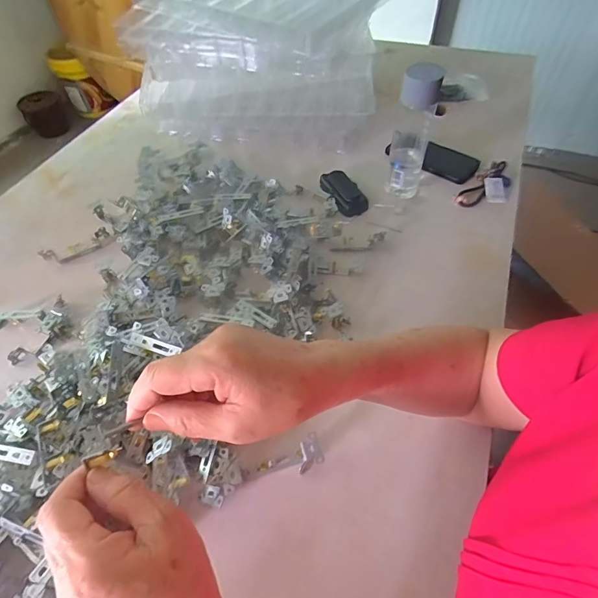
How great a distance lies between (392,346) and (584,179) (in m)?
2.37

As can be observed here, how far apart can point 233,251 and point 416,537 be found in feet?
1.42

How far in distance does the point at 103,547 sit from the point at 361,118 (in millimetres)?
752

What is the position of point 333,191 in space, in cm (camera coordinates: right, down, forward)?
(6.1, -19.1, 68.7)

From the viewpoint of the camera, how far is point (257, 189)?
0.72 metres

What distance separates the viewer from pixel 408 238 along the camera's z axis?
636mm

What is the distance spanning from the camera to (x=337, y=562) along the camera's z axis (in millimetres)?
374

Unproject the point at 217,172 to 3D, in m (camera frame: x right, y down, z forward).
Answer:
(-0.154, -0.240, 0.736)

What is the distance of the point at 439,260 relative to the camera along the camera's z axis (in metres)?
0.61

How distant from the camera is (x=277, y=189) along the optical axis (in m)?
0.70

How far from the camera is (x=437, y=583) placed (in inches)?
14.23

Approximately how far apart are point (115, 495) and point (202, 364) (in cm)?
10.3

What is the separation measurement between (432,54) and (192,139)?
0.72 meters

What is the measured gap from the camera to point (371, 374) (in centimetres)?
30.0

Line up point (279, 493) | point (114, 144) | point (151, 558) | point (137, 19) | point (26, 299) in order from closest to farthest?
point (151, 558), point (279, 493), point (26, 299), point (137, 19), point (114, 144)

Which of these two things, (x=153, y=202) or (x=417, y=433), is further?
(x=153, y=202)

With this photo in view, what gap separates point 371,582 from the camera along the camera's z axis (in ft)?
1.19

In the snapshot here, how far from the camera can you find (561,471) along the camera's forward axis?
0.827 feet

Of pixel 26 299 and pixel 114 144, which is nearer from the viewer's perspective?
pixel 26 299

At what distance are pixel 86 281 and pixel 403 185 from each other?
546mm

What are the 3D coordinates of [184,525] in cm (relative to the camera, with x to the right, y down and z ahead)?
(-7.4, 14.6, 25.1)

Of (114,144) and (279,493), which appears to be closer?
(279,493)

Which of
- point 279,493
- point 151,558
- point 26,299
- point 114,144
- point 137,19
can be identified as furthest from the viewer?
point 114,144
